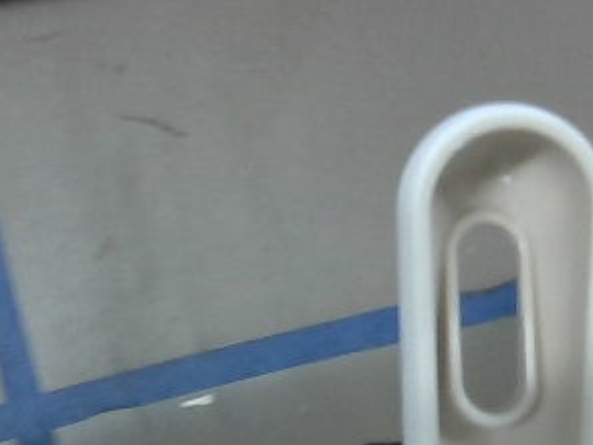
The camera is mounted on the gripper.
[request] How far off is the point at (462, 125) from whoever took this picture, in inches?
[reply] About 5 in from the camera.
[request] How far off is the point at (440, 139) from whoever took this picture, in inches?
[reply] About 5 in from the camera.
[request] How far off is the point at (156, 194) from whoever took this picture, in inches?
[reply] About 10 in from the camera.
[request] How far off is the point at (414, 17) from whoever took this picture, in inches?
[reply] About 10 in from the camera.
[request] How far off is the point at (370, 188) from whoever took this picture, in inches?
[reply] About 10 in from the camera.
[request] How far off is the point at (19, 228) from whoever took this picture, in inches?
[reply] About 10 in from the camera.
